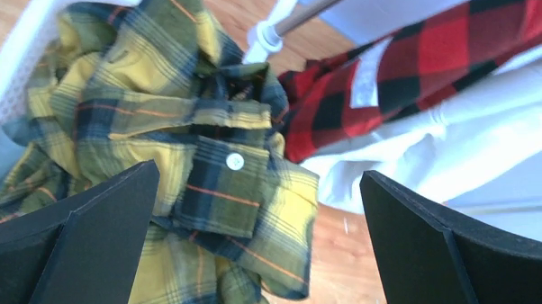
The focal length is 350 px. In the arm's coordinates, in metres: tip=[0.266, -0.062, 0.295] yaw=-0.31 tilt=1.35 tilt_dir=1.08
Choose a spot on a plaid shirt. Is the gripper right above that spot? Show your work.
Plaid shirt: at (142, 82)
Spot straight below the gripper: (89, 233)
Offset right in the image ≈ -0.018 m, after correcting for the viewing angle (in raw pixels, the point is right of the landing spot)
Offset up in the image ≈ 0.098 m
Image right, in the arm's axes = (cos(yaw), sin(yaw)) = (cos(-0.31), sin(-0.31)) = (0.952, -0.305)
Image up, in the arm's axes = (-sin(yaw), cos(yaw)) = (0.305, 0.952)
Move = offset right · image right + offset up · image up = -0.018 · (0.952, -0.305) + 0.098 · (0.305, 0.952) = (0.013, 0.099) m
Target = tip + move = (0.266, -0.062) + (0.013, 0.099) = (0.279, 0.037) m
Length of the move = √(0.013² + 0.099²) = 0.100 m
Lined up (within 0.02 m)? 0.100 ≥ 0.02, so no
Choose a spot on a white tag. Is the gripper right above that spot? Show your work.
White tag: at (365, 85)
Spot straight below the gripper: (89, 233)
Offset right in the image ≈ 0.156 m
Offset up in the image ≈ 0.125 m
Image right, in the arm's axes = (cos(yaw), sin(yaw)) = (cos(-0.31), sin(-0.31)) = (0.952, -0.305)
Image up, in the arm's axes = (-sin(yaw), cos(yaw)) = (0.305, 0.952)
Move = offset right · image right + offset up · image up = 0.156 · (0.952, -0.305) + 0.125 · (0.305, 0.952) = (0.187, 0.071) m
Target = tip + move = (0.266, -0.062) + (0.187, 0.071) = (0.453, 0.009) m
Length of the move = √(0.187² + 0.071²) = 0.200 m
Lined up (within 0.02 m)? 0.200 ≥ 0.02, so no
